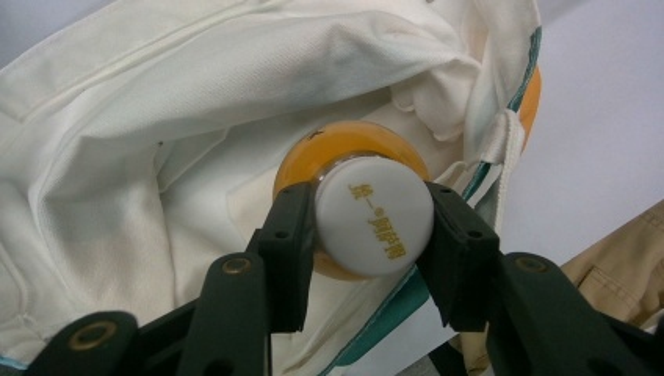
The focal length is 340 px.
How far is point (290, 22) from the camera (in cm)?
15.6
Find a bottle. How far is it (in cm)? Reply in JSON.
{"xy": [362, 168], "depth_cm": 8.9}
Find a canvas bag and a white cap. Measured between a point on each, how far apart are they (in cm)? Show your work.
Canvas bag: at (162, 101), depth ≈ 14.8 cm
White cap: at (375, 204), depth ≈ 8.9 cm
Difference across the image ≈ 9.5 cm
Depth difference = 14.8 − 8.9 = 5.9 cm
Total distance = √(difference across the image² + depth difference²) = √(9.5² + 5.9²) = 11.2 cm
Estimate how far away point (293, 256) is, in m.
0.073
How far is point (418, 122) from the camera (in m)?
0.241
